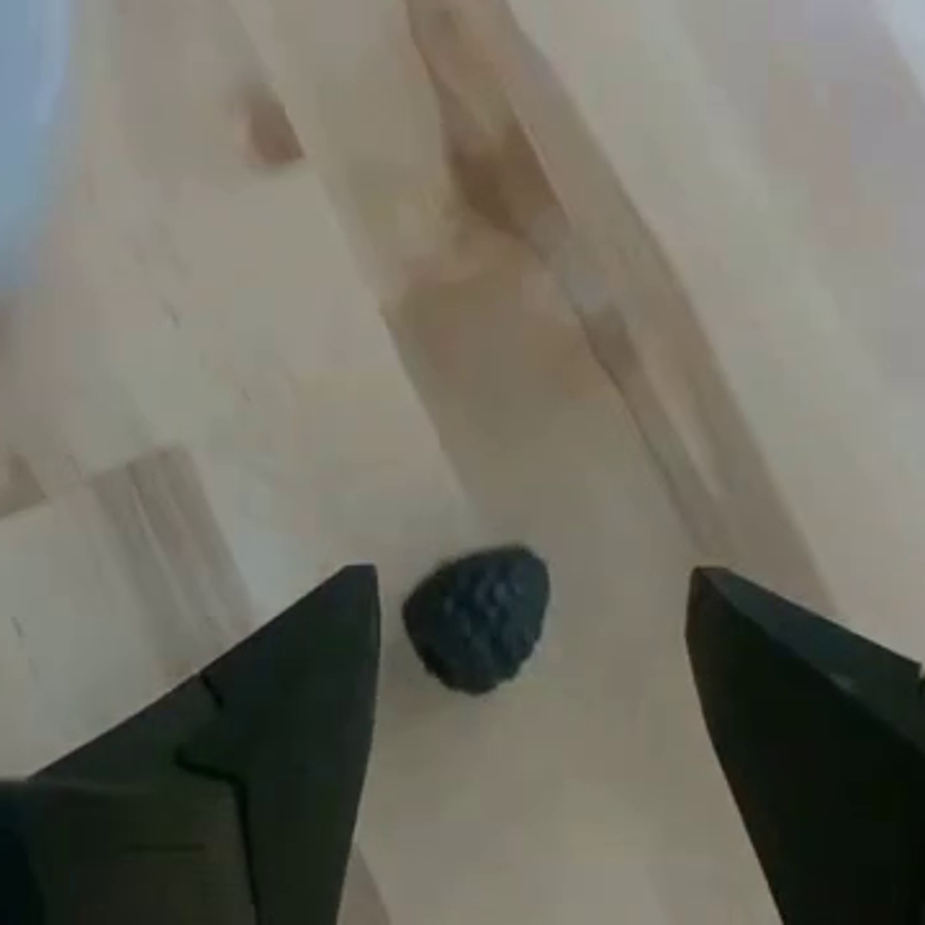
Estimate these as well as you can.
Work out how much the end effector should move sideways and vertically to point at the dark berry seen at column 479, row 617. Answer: Left by 1.0 cm; down by 1.9 cm.
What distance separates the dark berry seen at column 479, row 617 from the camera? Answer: 14.2 cm.
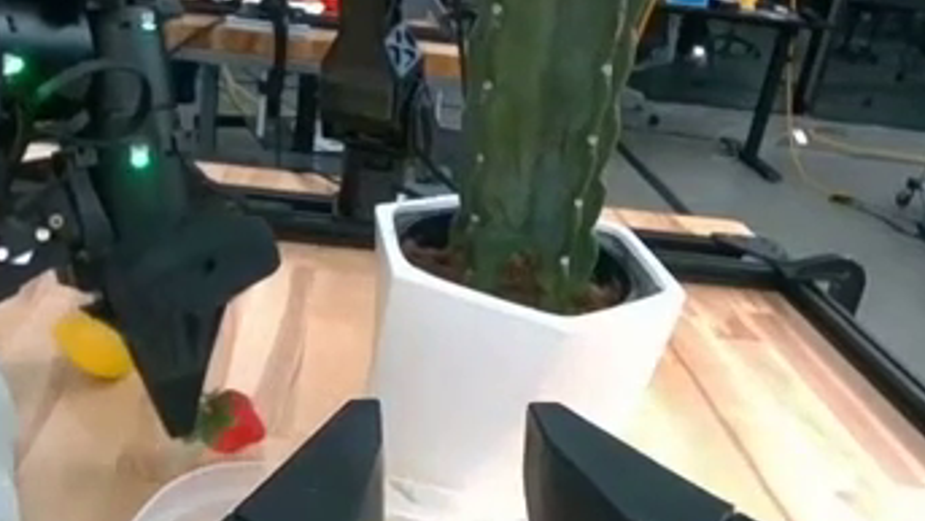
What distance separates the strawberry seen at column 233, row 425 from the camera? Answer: 44.6 cm.
